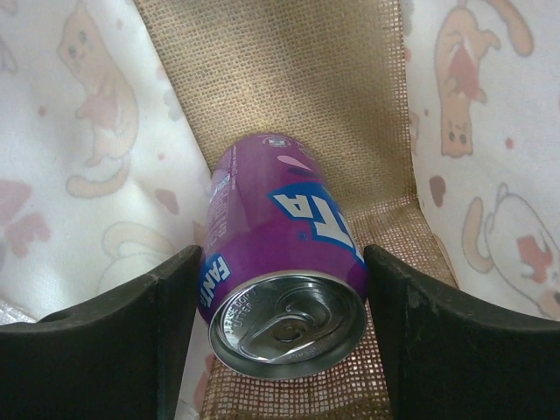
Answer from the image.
The coarse-woven canvas bag at x=290, y=79 lies at roughly 18.0 cm from the camera.
The side-to-side move that centers the gripper on the coarse-woven canvas bag at x=290, y=79 is 0.3 cm right.
